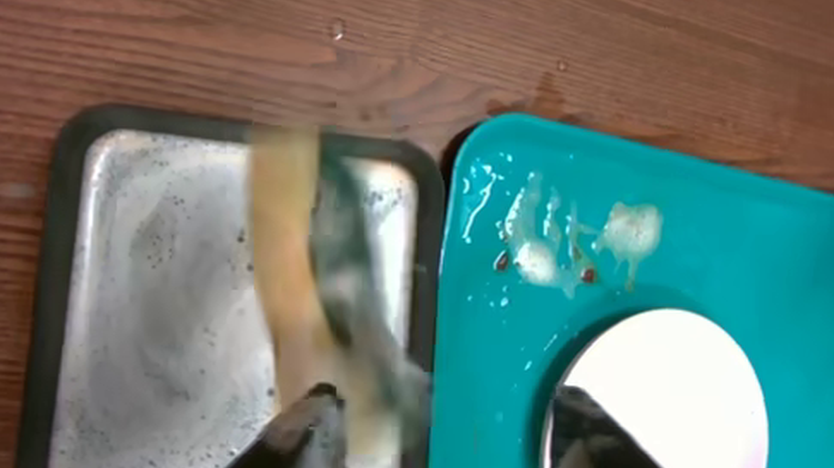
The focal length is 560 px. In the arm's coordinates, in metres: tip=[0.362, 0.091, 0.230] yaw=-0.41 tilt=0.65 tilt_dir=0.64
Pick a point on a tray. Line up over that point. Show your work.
Tray: pixel (773, 258)
Going straight down, the gripper lands at: (301, 313)
Gap right in the picture ≈ 0.368 m
Gap up in the picture ≈ 0.037 m
Picture right, in the arm's axes = (cos(yaw), sin(yaw)) = (cos(-0.41), sin(-0.41)) = (0.917, -0.399)
Picture up, in the arm's axes = (-sin(yaw), cos(yaw)) = (0.399, 0.917)
Move = gap right × picture right + gap up × picture up = 0.368 × (0.917, -0.399) + 0.037 × (0.399, 0.917) = (0.352, -0.113) m
Target = tip + move = (0.362, 0.091) + (0.352, -0.113) = (0.714, -0.022) m
Length of the move = √(0.352² + (-0.113)²) = 0.370 m
Lined up to begin with (within 0.02 m)? 0.370 ≥ 0.02, so no
